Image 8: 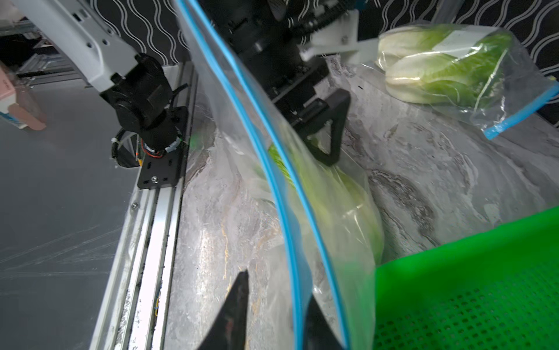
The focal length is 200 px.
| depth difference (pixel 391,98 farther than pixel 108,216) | 11.9 centimetres |
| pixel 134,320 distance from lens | 25.0 centimetres |
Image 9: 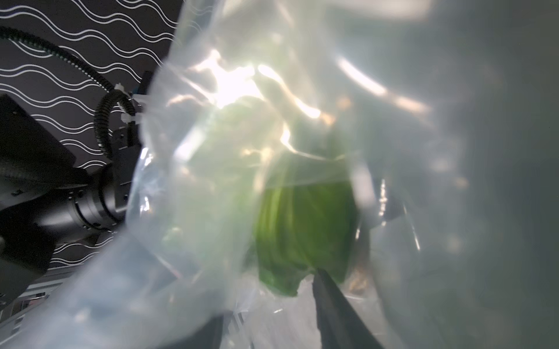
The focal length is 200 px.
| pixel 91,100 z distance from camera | 39.4 centimetres |
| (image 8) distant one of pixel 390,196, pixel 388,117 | pixel 388,117 |
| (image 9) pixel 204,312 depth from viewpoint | 7.0 centimetres |
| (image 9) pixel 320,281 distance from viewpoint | 8.5 centimetres |
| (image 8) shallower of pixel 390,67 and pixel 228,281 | pixel 228,281 |
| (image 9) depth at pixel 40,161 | 15.4 centimetres |
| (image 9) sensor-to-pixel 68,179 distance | 17.0 centimetres |
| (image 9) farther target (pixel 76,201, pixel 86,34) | pixel 86,34 |
